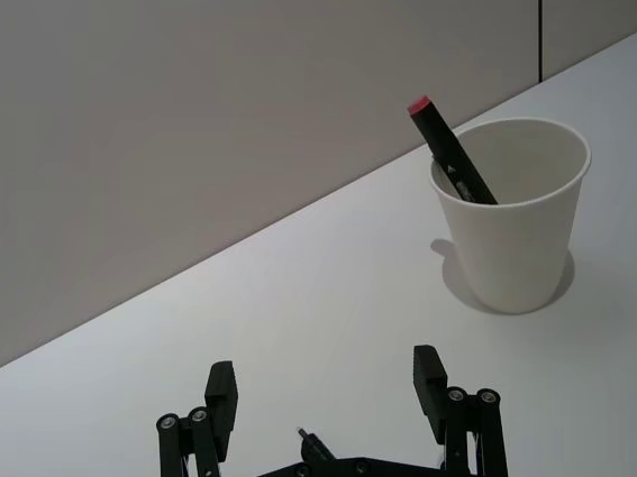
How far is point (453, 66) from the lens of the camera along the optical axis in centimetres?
45.3

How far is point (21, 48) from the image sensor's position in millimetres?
302

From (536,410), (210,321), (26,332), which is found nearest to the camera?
(536,410)

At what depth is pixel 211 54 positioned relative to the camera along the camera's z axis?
35.6 cm

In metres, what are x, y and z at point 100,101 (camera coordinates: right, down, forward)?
(-0.173, -0.109, 0.341)

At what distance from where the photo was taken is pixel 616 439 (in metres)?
0.239

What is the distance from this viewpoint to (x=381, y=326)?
13.09 inches

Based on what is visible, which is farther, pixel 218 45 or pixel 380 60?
pixel 380 60

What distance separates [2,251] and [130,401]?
0.561 feet

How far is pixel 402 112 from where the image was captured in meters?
0.458

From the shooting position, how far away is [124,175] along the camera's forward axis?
0.379m

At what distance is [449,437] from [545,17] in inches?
18.83

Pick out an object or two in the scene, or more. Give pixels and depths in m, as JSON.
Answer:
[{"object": "cup", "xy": [513, 222], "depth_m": 0.240}]

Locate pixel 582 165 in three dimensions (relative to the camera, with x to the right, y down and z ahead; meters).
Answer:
(0.146, -0.041, 0.246)

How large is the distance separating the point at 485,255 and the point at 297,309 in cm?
16.0

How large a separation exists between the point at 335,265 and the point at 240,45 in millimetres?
203

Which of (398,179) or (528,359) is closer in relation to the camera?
(528,359)

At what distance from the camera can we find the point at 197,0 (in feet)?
1.084
